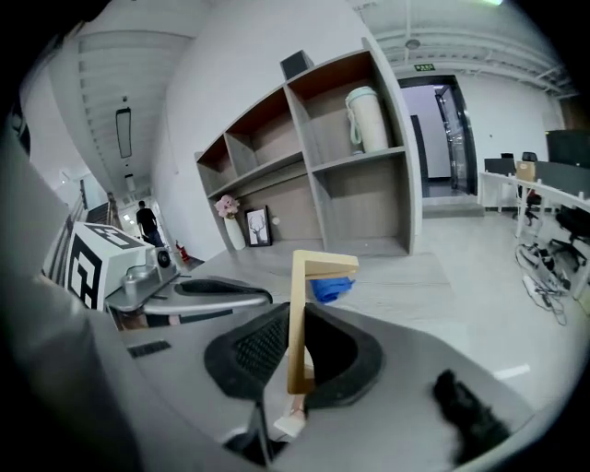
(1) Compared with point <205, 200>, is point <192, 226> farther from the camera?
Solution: yes
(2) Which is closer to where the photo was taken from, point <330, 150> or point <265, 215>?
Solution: point <330, 150>
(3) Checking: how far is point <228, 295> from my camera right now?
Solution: approximately 4.1 in
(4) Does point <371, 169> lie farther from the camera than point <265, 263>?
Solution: no
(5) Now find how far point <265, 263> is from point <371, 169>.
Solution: approximately 19.8 in
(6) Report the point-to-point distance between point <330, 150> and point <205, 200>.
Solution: approximately 42.4 in
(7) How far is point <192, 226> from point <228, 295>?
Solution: approximately 73.1 in
